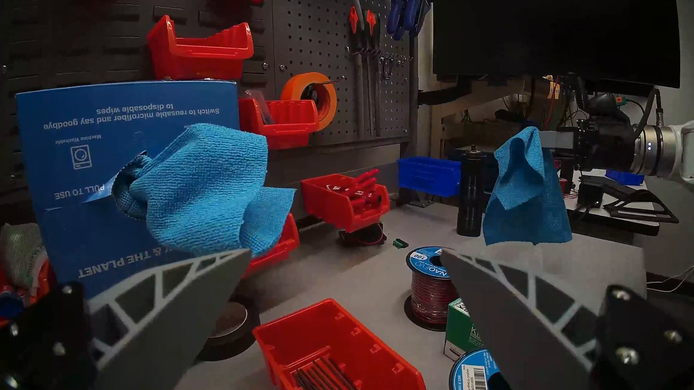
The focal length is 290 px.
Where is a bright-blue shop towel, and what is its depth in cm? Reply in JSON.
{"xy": [524, 191], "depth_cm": 38.9}
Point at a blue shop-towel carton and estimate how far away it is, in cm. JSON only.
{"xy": [86, 141], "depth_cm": 19.7}
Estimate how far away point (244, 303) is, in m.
0.421
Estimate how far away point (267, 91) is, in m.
0.562
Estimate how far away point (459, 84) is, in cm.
77.5
